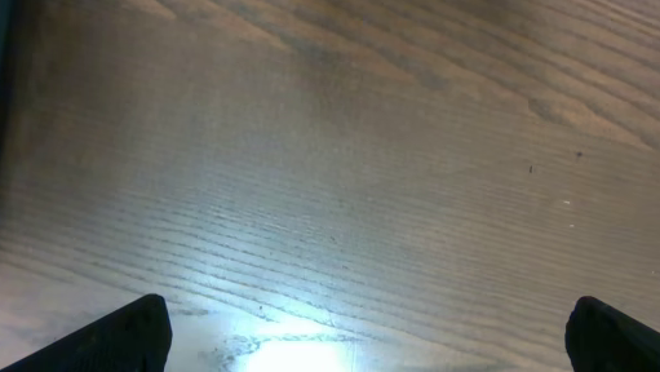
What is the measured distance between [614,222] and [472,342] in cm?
13.8

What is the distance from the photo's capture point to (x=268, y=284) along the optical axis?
0.29 meters

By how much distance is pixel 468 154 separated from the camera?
285mm

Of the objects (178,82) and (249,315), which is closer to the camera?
(178,82)

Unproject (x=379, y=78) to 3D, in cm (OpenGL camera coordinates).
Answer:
(3.3, 7.2, -27.7)

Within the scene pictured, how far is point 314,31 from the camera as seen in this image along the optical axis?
0.892 ft

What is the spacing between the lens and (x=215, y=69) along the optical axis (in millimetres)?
273

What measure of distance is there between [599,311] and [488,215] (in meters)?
0.22

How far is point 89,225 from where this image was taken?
0.931 feet

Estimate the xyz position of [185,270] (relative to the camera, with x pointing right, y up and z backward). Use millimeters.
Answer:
(-95, -56, -289)

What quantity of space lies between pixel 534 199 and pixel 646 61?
13.0cm

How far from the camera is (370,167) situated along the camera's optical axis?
284 millimetres

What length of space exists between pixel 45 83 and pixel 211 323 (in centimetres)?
18.5

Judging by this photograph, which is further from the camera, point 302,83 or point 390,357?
point 390,357

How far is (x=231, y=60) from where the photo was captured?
10.74 inches

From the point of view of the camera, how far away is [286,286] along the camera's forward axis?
0.29m

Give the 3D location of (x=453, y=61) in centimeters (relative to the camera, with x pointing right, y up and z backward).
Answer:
(8.4, 8.5, -27.6)

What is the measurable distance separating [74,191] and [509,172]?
29.0 centimetres

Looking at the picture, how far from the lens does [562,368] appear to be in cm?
30.7

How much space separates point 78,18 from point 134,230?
0.14 meters

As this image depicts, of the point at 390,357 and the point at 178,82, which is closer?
the point at 178,82
